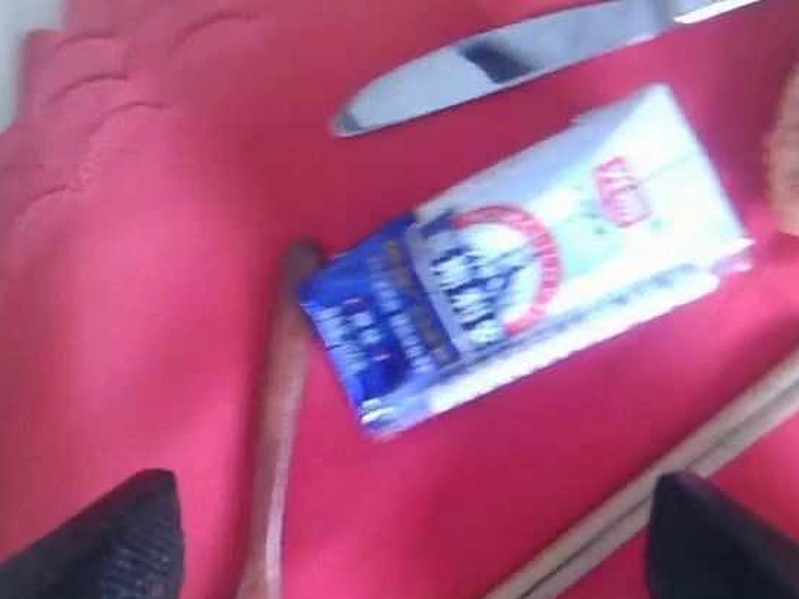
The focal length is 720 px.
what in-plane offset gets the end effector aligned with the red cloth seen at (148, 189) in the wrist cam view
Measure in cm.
Left 8.5cm, then up 3.2cm.

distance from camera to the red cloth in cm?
About 23.3cm.

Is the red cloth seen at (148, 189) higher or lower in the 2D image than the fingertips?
Higher.

